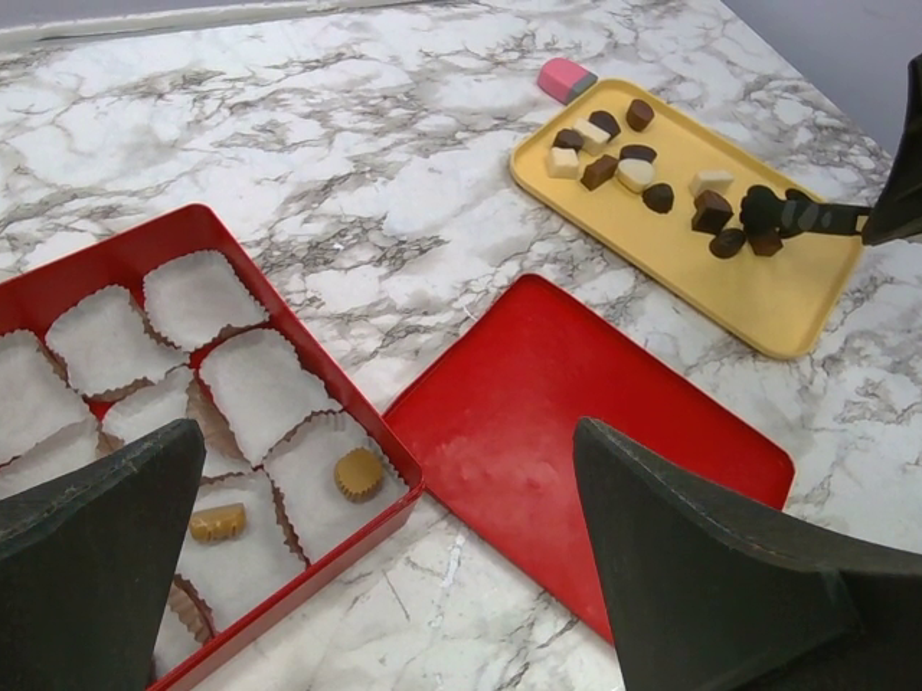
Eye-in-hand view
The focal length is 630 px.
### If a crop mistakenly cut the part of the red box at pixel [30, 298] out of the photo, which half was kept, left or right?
Right.

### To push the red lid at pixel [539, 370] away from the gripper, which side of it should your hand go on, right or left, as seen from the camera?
Left.

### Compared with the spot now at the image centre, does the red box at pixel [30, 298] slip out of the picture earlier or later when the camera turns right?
Earlier.

